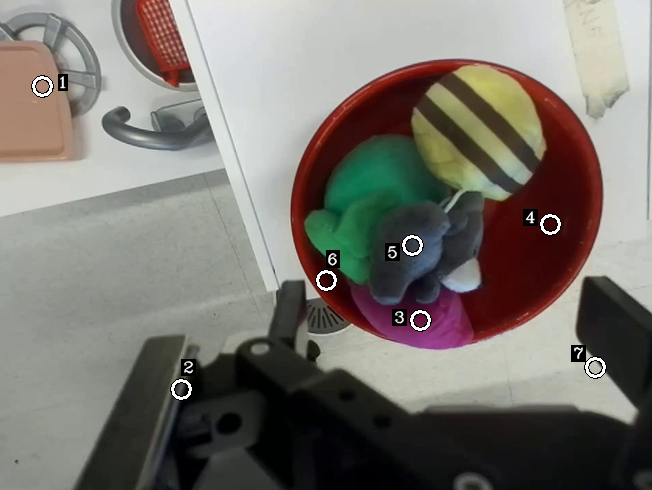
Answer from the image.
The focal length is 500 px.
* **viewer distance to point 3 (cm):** 24.6
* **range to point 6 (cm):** 27.7
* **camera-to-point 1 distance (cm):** 64.7
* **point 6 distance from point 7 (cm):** 130.0
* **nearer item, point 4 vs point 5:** point 5
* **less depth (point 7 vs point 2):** point 2
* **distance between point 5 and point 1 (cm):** 61.5
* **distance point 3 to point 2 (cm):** 16.4
